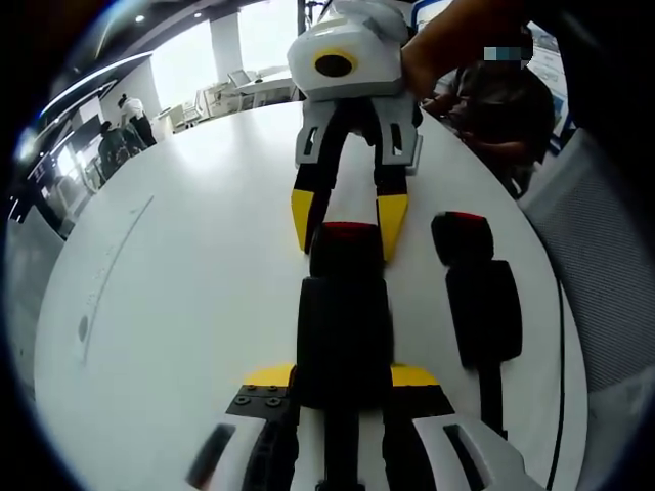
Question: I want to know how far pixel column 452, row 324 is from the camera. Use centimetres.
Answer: 13.7 centimetres

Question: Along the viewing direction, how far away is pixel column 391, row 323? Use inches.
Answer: 5.5 inches

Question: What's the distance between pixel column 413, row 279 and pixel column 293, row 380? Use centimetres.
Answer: 11.4 centimetres

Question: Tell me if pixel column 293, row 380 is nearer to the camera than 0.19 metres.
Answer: Yes

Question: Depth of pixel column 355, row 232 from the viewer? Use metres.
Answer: 0.148 metres

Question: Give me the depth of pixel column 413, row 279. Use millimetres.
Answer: 159 millimetres

